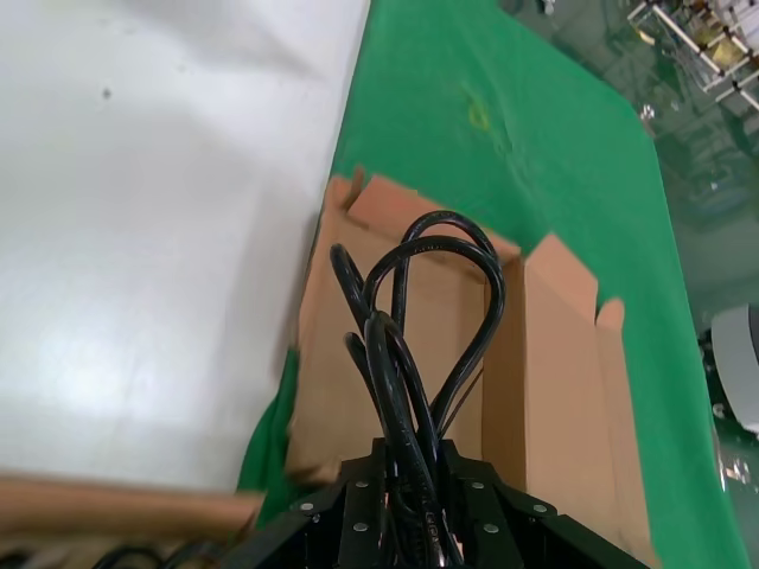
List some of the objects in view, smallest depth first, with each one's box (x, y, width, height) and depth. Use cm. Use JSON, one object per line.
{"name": "green cloth", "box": [238, 350, 62, 176], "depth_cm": 31.7}
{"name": "open cardboard box", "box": [287, 175, 370, 390], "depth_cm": 41.9}
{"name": "green cloth", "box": [333, 0, 415, 569], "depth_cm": 59.4}
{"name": "metal wire rack", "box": [627, 0, 132, 110], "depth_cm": 370.7}

